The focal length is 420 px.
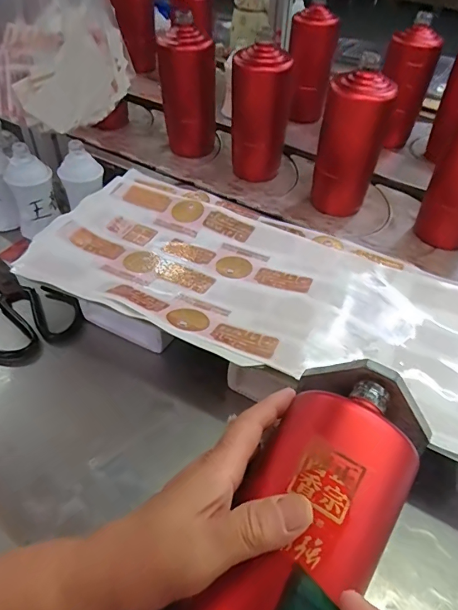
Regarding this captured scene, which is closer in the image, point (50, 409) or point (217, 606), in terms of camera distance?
point (217, 606)

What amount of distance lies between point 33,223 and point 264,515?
0.51 meters

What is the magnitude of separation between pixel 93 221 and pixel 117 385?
209 millimetres

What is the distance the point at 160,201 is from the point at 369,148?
0.28 meters

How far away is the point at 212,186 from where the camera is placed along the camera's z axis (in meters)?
0.64

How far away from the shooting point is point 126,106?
2.597 ft

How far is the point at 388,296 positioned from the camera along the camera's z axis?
442 millimetres

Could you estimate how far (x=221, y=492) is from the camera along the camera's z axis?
0.718ft

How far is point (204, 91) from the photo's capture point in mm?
653

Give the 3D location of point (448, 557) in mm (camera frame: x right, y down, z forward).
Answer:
(167, 192, 314)

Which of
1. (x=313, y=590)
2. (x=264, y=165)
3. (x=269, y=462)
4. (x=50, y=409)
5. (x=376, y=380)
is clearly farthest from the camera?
(x=264, y=165)

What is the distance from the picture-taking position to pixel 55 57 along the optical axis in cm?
45.3

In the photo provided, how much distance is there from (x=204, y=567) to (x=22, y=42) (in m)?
0.50

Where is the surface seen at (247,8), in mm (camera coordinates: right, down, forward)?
(45, -700, 1008)

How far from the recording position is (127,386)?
424 millimetres

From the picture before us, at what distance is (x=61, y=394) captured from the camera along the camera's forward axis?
0.42 meters

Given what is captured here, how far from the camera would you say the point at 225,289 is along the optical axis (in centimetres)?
44.5

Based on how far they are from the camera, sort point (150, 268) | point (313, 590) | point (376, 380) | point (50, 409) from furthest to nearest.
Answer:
1. point (150, 268)
2. point (50, 409)
3. point (376, 380)
4. point (313, 590)

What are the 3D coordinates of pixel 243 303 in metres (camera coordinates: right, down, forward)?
(0.015, -0.002, 0.426)

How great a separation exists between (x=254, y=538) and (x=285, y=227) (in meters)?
0.39

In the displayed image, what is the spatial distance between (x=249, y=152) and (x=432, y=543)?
21.36 inches

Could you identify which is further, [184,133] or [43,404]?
[184,133]

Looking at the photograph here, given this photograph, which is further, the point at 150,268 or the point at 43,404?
the point at 150,268
